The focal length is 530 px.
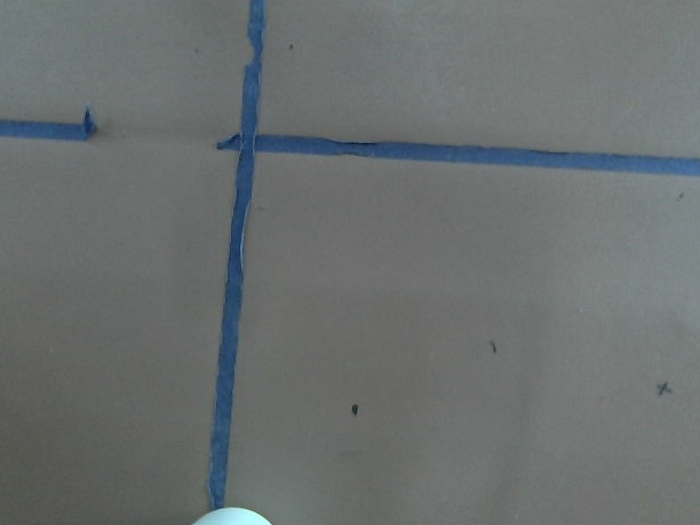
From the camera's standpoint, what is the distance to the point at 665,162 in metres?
0.294

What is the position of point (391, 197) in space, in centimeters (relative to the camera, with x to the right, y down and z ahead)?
(2.3, -3.7, 29.7)

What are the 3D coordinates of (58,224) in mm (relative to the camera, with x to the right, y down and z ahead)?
(-166, -22, 302)

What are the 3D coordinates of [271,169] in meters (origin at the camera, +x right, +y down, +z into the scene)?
(-0.045, -0.053, 0.300)

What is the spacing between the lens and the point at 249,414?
291mm

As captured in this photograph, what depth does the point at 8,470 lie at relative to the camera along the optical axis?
293 millimetres

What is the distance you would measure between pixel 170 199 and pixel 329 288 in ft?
0.341

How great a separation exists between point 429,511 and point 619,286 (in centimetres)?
16.0

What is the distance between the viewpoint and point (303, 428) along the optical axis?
0.952ft

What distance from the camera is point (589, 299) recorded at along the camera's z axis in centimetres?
29.1

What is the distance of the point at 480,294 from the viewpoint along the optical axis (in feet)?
0.960

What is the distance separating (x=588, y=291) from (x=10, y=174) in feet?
1.096

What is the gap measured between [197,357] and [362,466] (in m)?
0.108

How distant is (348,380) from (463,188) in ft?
0.409

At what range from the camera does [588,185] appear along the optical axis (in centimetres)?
29.5

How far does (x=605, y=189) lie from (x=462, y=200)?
0.261 feet

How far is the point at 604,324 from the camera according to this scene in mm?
290

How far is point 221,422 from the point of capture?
0.956 ft
